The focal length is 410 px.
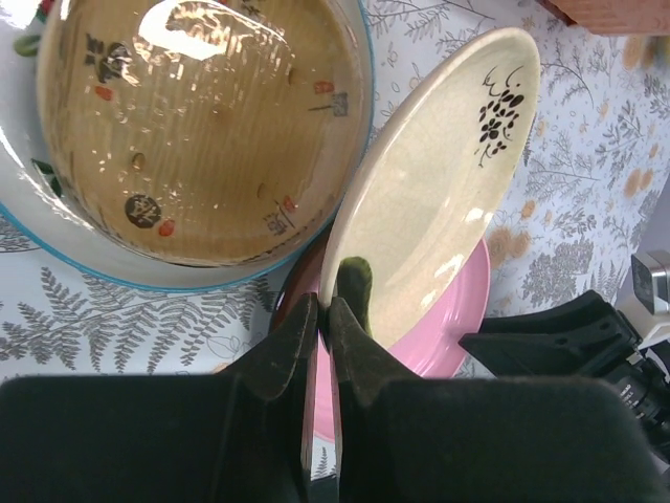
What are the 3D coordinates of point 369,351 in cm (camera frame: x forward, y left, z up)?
(9.2, -0.9, -2.1)

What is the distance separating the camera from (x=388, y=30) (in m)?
0.27

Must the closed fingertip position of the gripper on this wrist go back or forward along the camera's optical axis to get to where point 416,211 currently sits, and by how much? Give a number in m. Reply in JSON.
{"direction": "forward", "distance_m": 0.049}

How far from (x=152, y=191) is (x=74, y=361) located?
0.11 metres

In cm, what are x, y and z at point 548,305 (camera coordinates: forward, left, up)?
(51.7, -28.1, -6.3)

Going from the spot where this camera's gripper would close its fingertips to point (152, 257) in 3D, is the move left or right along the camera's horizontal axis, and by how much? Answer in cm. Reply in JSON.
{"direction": "left", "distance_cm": 8.5}

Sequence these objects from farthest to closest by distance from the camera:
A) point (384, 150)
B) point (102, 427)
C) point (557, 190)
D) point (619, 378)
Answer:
point (557, 190)
point (619, 378)
point (384, 150)
point (102, 427)

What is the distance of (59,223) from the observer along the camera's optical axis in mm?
189

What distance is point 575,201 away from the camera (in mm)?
471

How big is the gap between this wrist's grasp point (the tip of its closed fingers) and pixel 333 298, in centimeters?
1.4

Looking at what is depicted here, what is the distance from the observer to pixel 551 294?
0.51 meters

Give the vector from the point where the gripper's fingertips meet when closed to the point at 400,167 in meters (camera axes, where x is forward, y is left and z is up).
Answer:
(0.020, -0.032, 0.054)

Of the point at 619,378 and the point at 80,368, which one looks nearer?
the point at 80,368

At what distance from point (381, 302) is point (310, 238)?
6.0 centimetres

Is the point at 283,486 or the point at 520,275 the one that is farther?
the point at 520,275

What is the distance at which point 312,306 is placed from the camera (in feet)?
0.42

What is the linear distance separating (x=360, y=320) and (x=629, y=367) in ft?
0.86

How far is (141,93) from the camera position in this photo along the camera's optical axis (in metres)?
0.18

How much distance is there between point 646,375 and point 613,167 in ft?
0.96

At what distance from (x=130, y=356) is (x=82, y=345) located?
0.03m

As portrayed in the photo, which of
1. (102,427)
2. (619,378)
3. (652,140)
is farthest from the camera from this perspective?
(652,140)

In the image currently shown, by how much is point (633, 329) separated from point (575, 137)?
0.21 meters

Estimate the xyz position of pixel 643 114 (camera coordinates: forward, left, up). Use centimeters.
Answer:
(49.3, -38.5, 17.1)

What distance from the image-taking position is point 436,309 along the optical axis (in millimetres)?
363

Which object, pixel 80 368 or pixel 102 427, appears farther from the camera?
pixel 80 368

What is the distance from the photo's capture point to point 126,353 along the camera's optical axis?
240 millimetres

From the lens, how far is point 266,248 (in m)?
0.23
